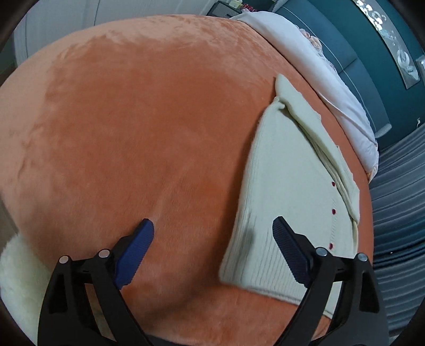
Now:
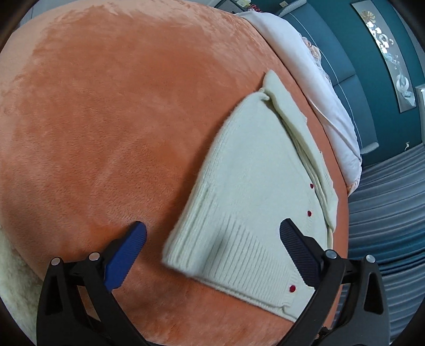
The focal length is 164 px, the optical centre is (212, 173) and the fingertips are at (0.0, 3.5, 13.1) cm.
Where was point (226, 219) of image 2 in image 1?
[265, 234]
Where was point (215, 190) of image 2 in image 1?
[255, 213]
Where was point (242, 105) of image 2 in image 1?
[263, 121]
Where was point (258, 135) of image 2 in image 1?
[281, 148]
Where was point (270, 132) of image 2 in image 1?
[290, 142]
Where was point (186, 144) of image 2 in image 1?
[222, 172]
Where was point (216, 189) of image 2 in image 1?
[256, 212]
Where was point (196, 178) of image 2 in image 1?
[237, 204]
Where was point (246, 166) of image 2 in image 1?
[275, 181]
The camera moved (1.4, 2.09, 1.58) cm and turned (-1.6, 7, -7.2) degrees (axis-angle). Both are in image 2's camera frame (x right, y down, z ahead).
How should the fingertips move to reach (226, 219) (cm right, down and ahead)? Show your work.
Match in image 1: (265, 234)
Lens distortion: too large to triangulate
Estimated depth ~ 14.1 cm
Right of the camera ~ 1.3 cm
Down from the camera ~ 4.1 cm
From the fingertips = (right, down, depth) - fingertips = (1.3, 4.1, 14.1) - (0.0, 3.5, 13.1) = (1.3, 0.6, 1.0) cm
Would the fingertips close on that exact spot? maybe
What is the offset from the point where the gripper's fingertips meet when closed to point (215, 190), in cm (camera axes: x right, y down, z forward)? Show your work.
Match in image 1: (255, 213)
Lens distortion: too large to triangulate
Estimated depth ~ 13.8 cm
Right of the camera = (x - centre x) * depth / focal length = (215 - 212) * 13.8 / 164 = 0.3 cm
Down from the camera = (y - centre y) * depth / focal length = (190 - 173) * 13.8 / 164 = 1.4 cm
From the fingertips = (right, down, depth) - fingertips = (0.3, 1.4, 13.8) - (0.0, 3.5, 13.1) = (0.3, -2.1, 0.7) cm
Would the fingertips close on that exact spot? no
